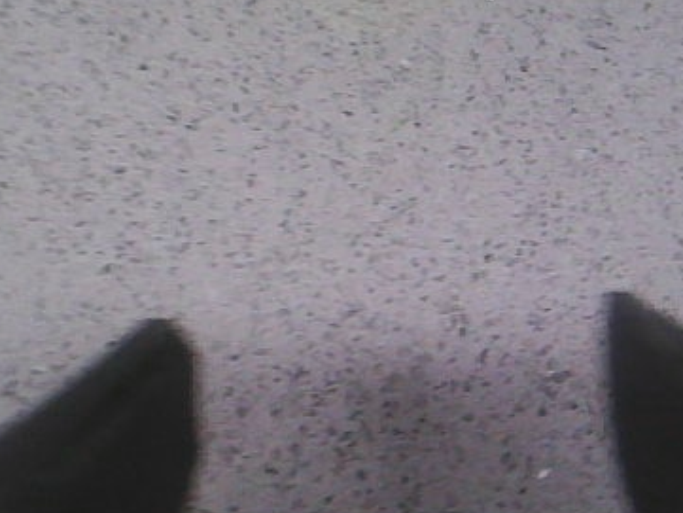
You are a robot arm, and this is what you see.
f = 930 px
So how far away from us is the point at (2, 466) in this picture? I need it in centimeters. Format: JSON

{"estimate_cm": 8.5}

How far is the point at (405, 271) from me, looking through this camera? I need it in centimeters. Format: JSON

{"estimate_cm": 25.2}

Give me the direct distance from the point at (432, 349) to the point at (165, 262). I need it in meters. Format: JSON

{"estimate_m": 0.076}

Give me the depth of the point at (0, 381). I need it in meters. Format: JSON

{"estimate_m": 0.249}

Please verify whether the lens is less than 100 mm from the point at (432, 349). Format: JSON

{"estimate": false}

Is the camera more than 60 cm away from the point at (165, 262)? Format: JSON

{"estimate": false}

